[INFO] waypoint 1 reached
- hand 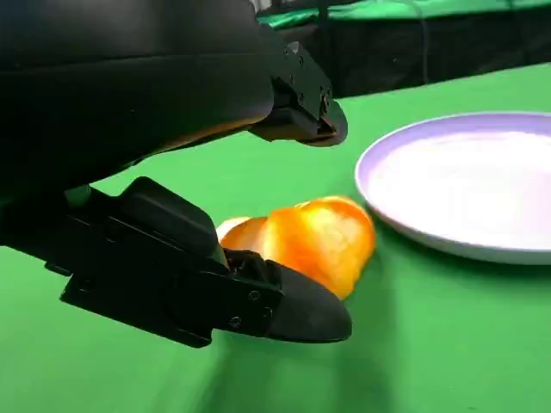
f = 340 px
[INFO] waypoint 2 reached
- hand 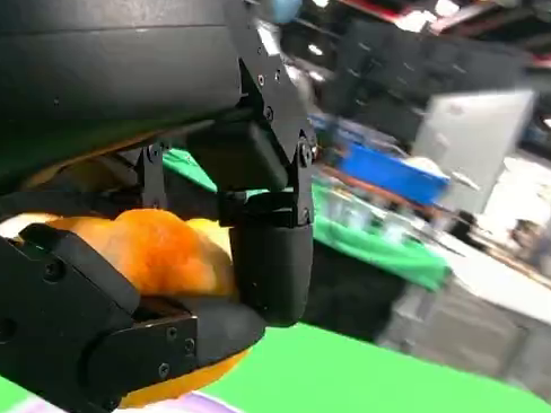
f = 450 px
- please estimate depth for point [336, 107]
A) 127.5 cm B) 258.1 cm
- B) 258.1 cm
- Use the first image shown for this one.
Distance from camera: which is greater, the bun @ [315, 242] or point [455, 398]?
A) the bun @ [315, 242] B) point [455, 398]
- A) the bun @ [315, 242]
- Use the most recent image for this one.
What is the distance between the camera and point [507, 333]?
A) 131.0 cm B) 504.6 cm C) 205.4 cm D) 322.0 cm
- A) 131.0 cm
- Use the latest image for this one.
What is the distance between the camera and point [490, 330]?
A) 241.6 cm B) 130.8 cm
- B) 130.8 cm
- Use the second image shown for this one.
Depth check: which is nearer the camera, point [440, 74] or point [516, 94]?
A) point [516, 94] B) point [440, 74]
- A) point [516, 94]
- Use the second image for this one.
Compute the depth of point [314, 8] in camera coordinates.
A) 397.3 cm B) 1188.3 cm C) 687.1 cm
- A) 397.3 cm
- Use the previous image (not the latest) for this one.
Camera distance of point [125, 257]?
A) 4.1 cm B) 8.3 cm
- B) 8.3 cm
